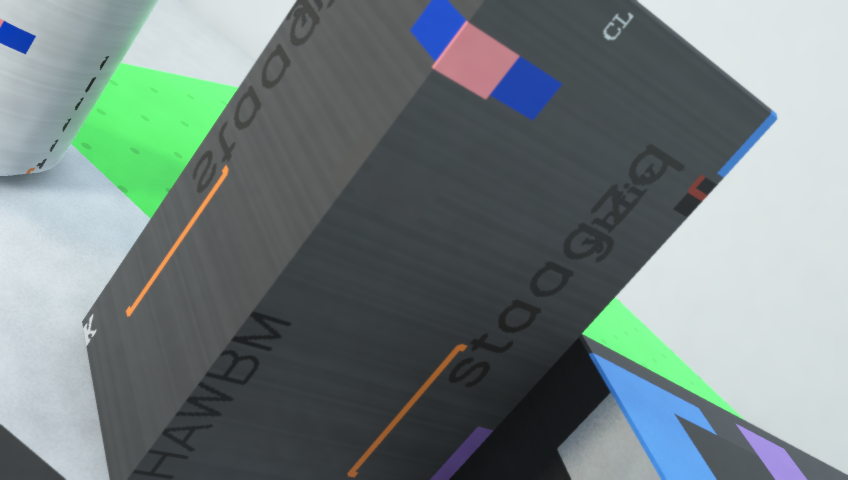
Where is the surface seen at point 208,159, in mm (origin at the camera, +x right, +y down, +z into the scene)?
(-53, -20, 231)

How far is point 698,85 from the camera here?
0.204m

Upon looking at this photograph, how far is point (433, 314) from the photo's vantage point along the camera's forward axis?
217 millimetres

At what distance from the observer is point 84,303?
0.265 meters

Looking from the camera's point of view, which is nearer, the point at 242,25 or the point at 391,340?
the point at 391,340

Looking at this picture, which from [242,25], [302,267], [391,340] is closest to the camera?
[302,267]

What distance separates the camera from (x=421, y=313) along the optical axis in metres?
0.215

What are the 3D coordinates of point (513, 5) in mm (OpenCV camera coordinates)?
(16, -43, 173)

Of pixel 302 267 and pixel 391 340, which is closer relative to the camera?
pixel 302 267

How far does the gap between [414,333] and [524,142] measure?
0.175 ft

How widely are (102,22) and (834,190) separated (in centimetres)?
351.7

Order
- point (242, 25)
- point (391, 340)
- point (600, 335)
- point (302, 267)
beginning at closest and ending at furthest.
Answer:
point (302, 267) < point (391, 340) < point (600, 335) < point (242, 25)

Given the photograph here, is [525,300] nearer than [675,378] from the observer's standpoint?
Yes

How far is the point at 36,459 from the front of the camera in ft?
0.579

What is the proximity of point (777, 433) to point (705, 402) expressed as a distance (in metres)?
3.770

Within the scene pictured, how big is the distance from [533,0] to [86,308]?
6.28 inches

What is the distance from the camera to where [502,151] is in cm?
19.4

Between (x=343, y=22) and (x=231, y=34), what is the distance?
3433 millimetres

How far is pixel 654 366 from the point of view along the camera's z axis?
1.867ft

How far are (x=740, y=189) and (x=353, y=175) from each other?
347.0 centimetres

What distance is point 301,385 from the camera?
215 millimetres

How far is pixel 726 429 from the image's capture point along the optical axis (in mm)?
265

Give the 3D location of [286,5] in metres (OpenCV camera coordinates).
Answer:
(-0.503, -0.858, 3.429)
